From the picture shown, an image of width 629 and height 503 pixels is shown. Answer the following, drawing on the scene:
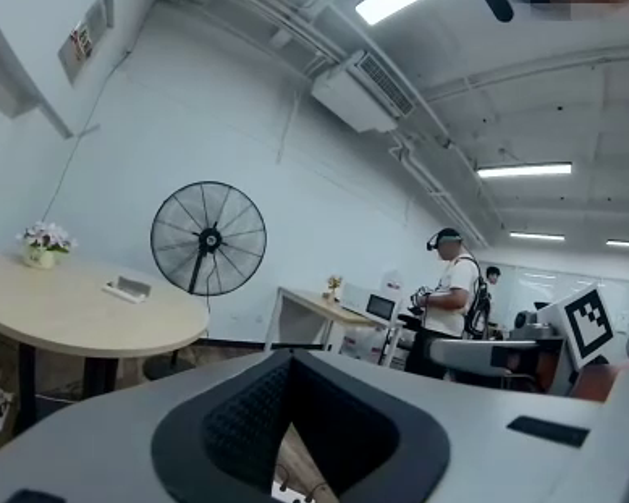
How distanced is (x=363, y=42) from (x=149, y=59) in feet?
7.217

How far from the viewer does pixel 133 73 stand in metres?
1.450

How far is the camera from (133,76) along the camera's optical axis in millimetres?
1458

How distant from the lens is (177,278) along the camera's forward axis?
1.488m

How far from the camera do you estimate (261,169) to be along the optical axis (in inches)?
94.36

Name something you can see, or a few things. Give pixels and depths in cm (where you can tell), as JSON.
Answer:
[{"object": "standing fan", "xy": [209, 238], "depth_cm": 155.2}, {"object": "little flower pot", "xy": [44, 241]}]

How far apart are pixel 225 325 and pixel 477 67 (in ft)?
13.018

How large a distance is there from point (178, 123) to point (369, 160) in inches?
103.40

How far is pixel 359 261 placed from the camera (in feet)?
11.684

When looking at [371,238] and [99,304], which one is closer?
[99,304]

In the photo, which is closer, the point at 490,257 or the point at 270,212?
the point at 270,212

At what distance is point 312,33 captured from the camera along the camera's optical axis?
1856 mm

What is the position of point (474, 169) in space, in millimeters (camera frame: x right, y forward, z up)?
(2607, 3479, 1271)

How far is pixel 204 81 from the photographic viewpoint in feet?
6.103

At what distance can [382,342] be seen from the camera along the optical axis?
331.5 cm

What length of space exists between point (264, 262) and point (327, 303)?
0.788 meters

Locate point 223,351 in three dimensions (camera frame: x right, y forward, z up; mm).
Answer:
(-881, 2258, -1017)

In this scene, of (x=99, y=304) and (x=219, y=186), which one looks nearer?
(x=99, y=304)
